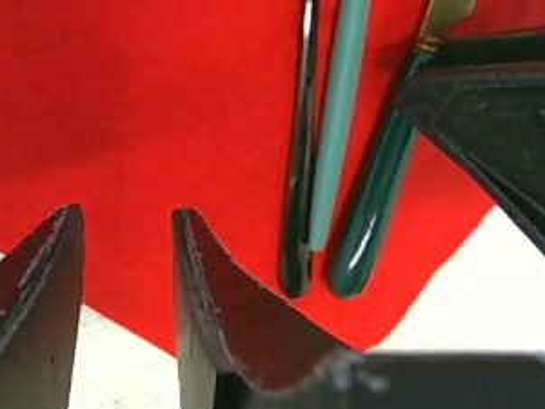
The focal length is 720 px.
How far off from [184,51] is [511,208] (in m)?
0.090

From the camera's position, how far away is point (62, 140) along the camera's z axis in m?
0.174

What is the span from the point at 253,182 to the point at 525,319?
0.509 feet

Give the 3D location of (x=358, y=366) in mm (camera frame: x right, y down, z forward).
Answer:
(4, 7, 35)

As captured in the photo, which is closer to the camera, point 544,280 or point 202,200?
point 202,200

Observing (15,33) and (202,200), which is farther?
(202,200)

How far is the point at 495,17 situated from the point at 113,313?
144 millimetres

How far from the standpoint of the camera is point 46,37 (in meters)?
0.159

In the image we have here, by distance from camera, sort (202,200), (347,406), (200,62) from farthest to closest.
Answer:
1. (202,200)
2. (200,62)
3. (347,406)

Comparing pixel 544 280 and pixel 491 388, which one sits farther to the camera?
pixel 544 280

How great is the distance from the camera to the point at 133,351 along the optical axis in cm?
22.0

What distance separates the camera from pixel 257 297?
98 millimetres

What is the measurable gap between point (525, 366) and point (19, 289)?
0.074 m

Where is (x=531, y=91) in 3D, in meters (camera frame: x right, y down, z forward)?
(0.060, -0.027, 0.178)

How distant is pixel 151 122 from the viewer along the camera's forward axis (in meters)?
0.184

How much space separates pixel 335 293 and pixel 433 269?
1.65 inches

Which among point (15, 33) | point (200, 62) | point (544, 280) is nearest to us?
point (15, 33)

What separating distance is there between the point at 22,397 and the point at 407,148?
16.9cm

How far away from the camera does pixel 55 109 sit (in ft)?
0.555

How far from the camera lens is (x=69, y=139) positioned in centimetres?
17.5

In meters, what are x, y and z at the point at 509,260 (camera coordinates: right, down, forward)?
(0.087, 0.020, 0.287)

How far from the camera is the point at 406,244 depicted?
25.2 cm

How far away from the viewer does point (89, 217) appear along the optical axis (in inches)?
7.43
